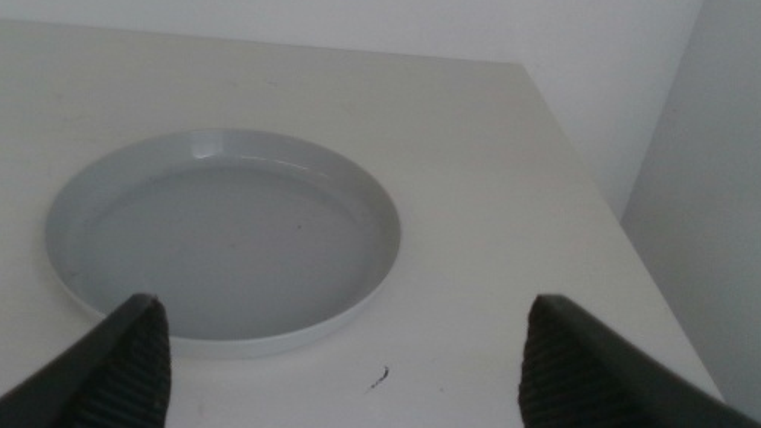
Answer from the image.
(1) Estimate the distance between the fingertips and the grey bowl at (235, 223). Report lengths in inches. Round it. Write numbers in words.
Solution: eleven inches
